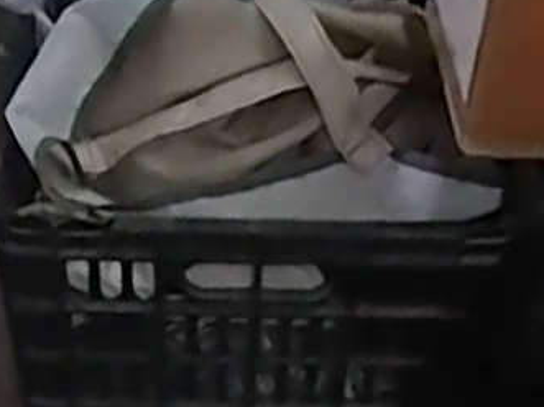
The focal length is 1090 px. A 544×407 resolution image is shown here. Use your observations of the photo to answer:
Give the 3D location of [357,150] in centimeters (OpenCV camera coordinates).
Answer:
(5.6, -3.5, 71.5)

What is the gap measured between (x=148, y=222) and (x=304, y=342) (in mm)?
148

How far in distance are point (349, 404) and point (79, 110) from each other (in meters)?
0.28

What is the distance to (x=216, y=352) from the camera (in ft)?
2.37

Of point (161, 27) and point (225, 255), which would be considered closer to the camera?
point (225, 255)

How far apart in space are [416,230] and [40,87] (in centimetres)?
27.3

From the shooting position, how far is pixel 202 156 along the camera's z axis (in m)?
0.72

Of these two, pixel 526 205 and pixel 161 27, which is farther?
pixel 161 27

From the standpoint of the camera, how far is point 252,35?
2.459ft

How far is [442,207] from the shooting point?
0.69 m

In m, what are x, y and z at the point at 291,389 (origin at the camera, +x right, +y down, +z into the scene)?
(0.014, 0.129, 0.746)

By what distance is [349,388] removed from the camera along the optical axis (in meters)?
0.75

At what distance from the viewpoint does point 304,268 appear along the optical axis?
0.67 metres

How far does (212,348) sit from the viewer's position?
0.72m

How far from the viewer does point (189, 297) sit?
26.97 inches

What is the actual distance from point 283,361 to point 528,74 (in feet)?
0.86

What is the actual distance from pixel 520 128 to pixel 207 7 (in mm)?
267

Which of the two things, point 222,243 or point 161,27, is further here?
point 161,27

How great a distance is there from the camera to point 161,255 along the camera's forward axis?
0.65 m

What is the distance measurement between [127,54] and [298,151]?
0.14 metres

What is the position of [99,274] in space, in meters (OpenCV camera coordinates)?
(-0.106, 0.044, 0.666)
